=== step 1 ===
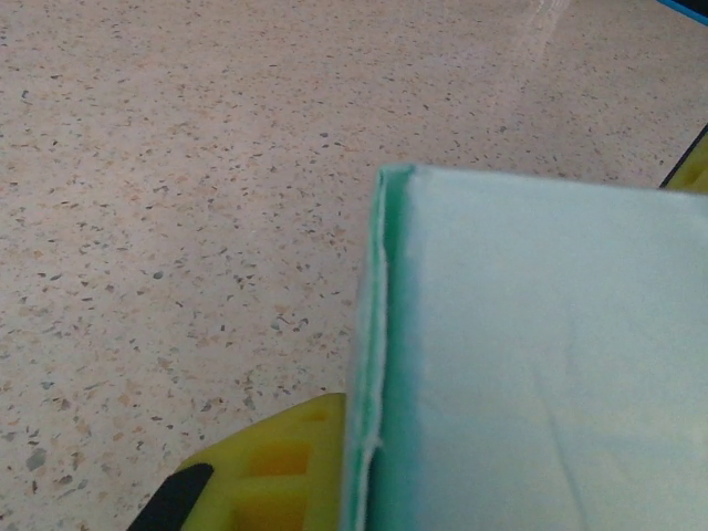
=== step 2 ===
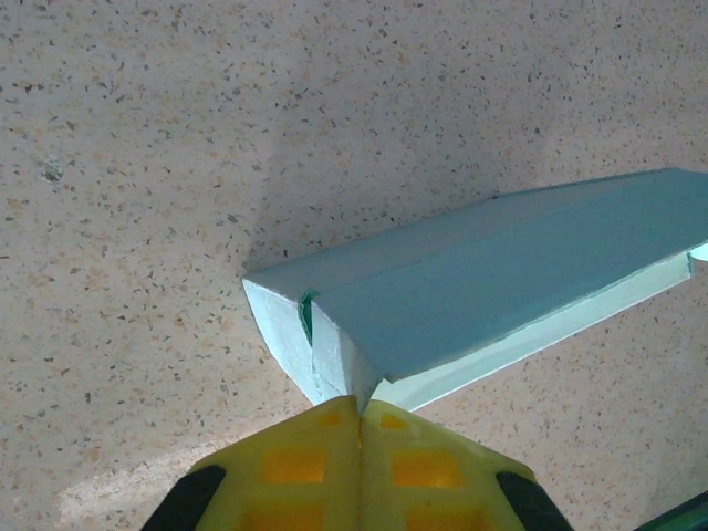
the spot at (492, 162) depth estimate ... 9.9 inches.
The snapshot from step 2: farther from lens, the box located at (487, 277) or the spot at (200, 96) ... The spot at (200, 96).
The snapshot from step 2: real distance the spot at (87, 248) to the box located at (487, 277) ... 6.3 inches.
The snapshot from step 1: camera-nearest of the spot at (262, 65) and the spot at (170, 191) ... The spot at (170, 191).
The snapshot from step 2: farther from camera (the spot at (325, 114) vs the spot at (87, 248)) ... The spot at (325, 114).
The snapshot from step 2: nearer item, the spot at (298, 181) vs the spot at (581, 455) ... The spot at (298, 181).
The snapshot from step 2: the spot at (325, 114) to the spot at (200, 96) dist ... 2.3 inches.
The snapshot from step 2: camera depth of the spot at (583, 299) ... 3.9 inches.
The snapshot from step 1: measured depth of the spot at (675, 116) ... 12.1 inches.
